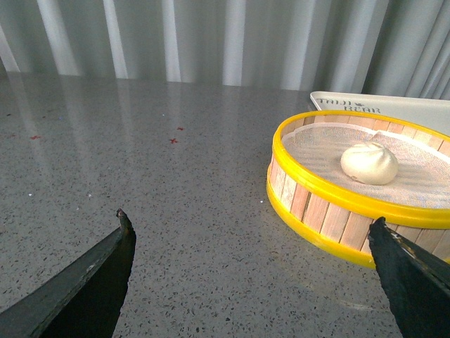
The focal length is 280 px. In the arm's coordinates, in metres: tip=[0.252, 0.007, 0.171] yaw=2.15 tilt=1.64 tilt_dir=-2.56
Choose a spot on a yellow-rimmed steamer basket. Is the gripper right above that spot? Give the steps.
Yellow-rimmed steamer basket: pixel (330, 215)
Spot straight below the gripper: below the image
Gap right in the image: about 0.082 m
Gap up in the image: about 0.115 m
Image right, in the arm's axes = (cos(yaw), sin(yaw)) = (cos(2.15), sin(2.15)) = (-0.547, 0.837)
Image up, in the arm's axes = (-sin(yaw), cos(yaw)) = (-0.837, -0.547)
Move = gap right * image right + gap up * image up = 0.082 * (-0.547, 0.837) + 0.115 * (-0.837, -0.547) = (-0.141, 0.006) m
New position = tip + move = (0.252, 0.007) + (-0.141, 0.006) = (0.111, 0.013) m
Distance to move = sqrt((-0.141)^2 + 0.006^2) = 0.141 m
Lined up (within 0.02 m)? 0.141 >= 0.02, so no
